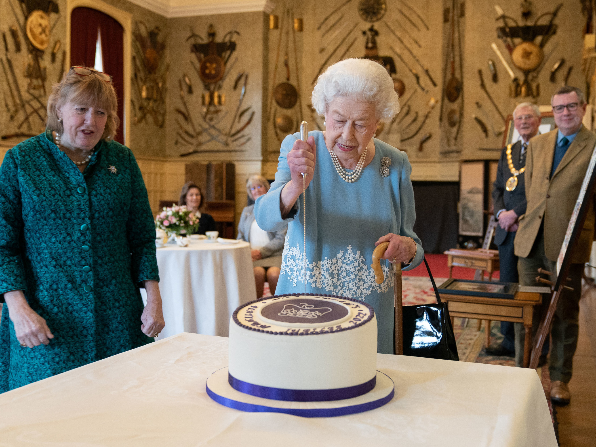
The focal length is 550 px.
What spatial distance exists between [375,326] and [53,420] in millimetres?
537

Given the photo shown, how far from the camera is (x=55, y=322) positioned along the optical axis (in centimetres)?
164

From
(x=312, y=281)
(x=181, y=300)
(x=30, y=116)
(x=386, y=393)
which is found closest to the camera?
(x=386, y=393)

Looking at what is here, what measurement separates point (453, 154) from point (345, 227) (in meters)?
10.4

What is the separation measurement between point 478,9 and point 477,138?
2540 millimetres

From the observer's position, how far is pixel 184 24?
488 inches

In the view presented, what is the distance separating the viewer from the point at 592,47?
330 inches

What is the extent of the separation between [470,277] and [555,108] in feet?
16.6

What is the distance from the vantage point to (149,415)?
87 centimetres

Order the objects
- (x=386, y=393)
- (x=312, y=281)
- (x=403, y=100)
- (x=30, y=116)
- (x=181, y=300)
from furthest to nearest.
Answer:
(x=403, y=100), (x=30, y=116), (x=181, y=300), (x=312, y=281), (x=386, y=393)

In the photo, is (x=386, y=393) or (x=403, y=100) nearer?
(x=386, y=393)

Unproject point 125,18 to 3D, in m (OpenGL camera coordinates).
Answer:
(-3.46, 4.12, -11.15)

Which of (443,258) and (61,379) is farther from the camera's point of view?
(443,258)

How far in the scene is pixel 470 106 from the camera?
10.8 m

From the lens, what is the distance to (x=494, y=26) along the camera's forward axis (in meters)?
10.7

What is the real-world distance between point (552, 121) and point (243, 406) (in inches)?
263

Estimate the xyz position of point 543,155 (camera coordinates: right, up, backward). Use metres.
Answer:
(1.47, 0.41, -3.27)

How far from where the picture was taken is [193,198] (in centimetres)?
599

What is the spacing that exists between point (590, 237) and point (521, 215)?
64 cm

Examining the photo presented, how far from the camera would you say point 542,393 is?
3.57 ft

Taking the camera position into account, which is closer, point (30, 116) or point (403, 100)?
point (30, 116)

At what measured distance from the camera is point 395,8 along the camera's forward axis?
11987 mm

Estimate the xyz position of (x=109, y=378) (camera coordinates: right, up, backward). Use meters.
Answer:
(-0.36, -0.29, -1.05)
